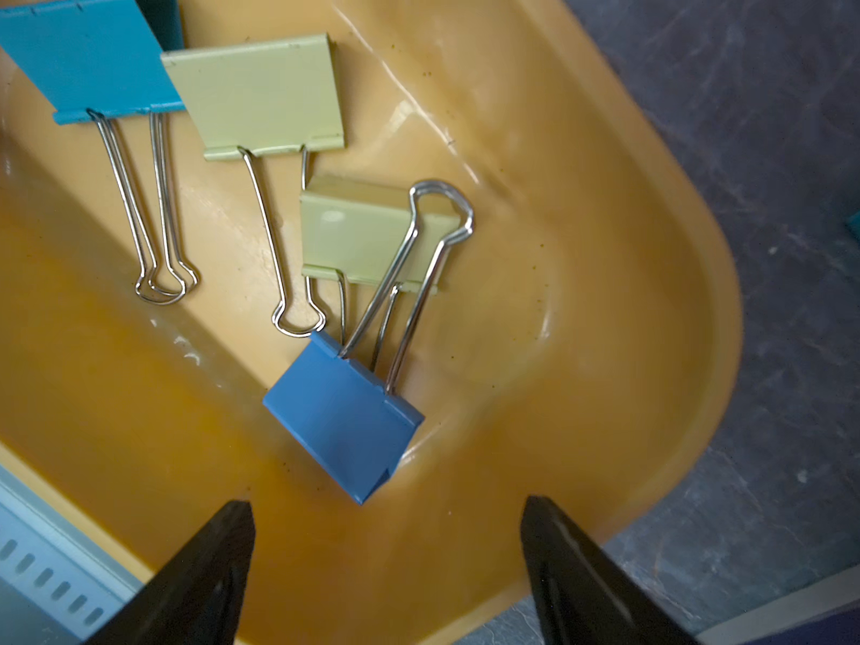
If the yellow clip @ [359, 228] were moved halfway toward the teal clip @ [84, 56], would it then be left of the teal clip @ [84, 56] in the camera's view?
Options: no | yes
no

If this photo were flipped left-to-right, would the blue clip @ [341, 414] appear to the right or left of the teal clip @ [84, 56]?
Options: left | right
left

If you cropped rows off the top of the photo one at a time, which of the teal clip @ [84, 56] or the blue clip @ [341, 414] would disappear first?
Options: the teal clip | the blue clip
the teal clip

